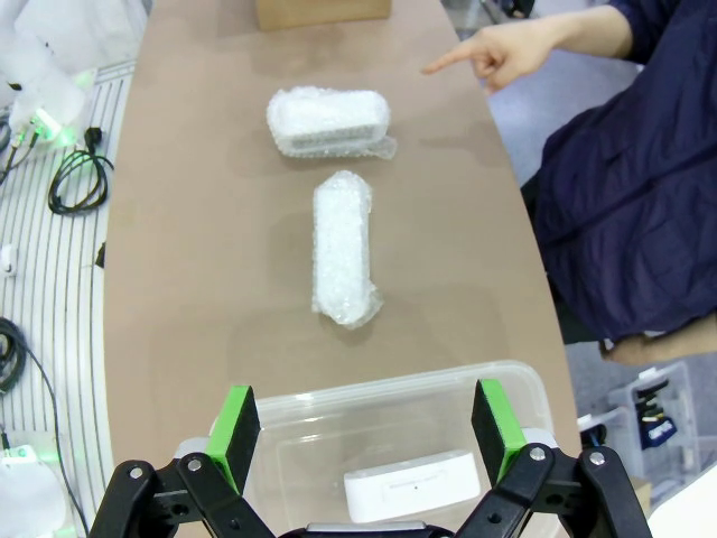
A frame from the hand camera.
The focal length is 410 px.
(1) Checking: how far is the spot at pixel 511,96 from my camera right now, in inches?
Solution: 70.5 inches
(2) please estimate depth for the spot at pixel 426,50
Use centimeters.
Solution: 63.1 centimeters
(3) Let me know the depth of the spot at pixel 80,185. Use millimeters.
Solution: 674 millimeters
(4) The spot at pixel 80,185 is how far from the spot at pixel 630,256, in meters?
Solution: 0.963 meters
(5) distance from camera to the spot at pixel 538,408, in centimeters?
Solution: 36.2 centimeters
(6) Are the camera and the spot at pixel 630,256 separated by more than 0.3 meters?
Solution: Yes
